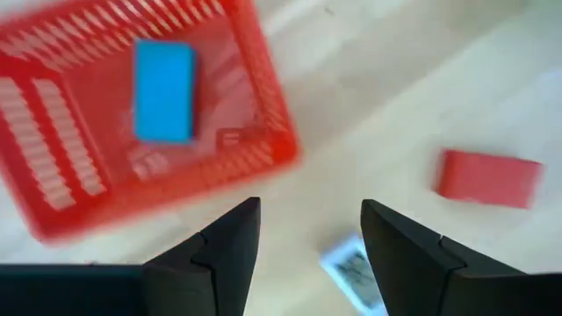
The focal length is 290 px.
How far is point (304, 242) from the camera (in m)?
0.220
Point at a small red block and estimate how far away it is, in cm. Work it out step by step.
Position in the image: (486, 179)
Edges: (442, 173), (535, 185)
Span in the image = sqrt((535 - 442)^2 + (185 - 173)^2) = 94 px
Physical span: about 6.2 cm
Distance from the camera = focal length * physical span / span in the image = 290 * 6.2 / 94 = 19.1 cm
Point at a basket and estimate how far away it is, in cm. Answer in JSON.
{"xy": [89, 178], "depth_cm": 18.8}
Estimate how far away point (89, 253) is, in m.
0.217
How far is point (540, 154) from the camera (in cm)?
21.3
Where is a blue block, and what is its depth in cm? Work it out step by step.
Position in the image: (164, 58)
Edges: (162, 142), (165, 42)
Span in the image = sqrt((165 - 162)^2 + (142 - 42)^2) = 100 px
Physical span: about 6.2 cm
Distance from the camera = focal length * physical span / span in the image = 290 * 6.2 / 100 = 18.0 cm
